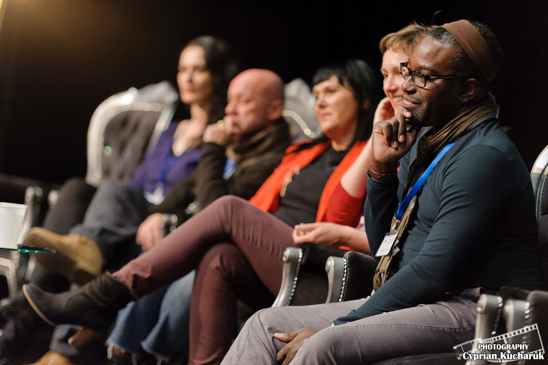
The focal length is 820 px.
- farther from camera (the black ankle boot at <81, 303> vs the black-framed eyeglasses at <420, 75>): The black ankle boot
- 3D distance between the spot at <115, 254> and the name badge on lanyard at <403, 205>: 4 feet
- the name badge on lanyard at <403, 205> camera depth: 6 feet
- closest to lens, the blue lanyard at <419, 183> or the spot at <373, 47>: The blue lanyard at <419, 183>
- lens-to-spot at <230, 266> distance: 7 feet
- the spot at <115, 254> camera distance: 9 feet
